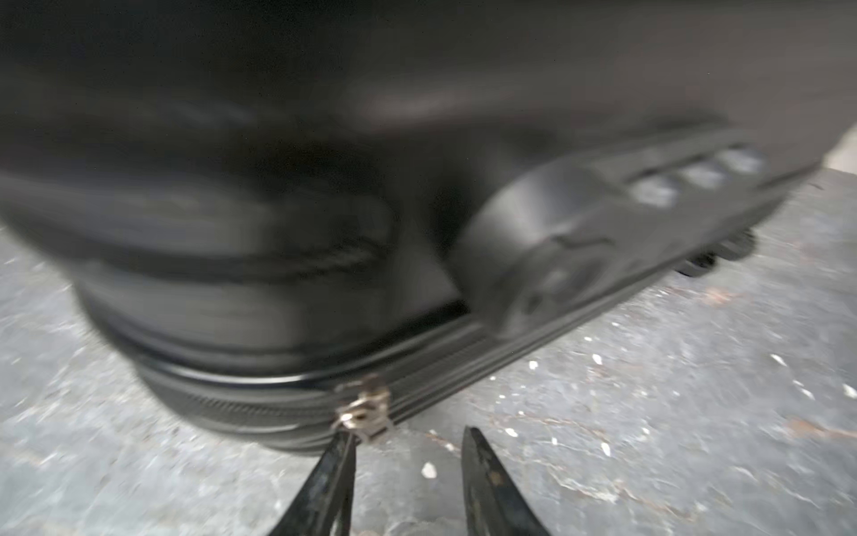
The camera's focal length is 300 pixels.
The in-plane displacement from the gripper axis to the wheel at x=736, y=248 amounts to 310 mm right and 26 mm down.
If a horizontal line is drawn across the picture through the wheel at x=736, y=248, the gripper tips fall below it.
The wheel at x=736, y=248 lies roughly 375 mm from the fingertips.
